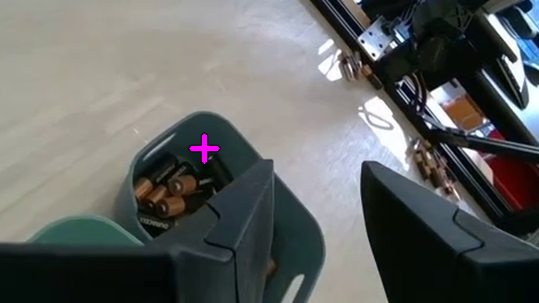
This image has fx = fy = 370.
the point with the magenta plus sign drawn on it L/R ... Left
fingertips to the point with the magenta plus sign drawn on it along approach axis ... 17.6 cm
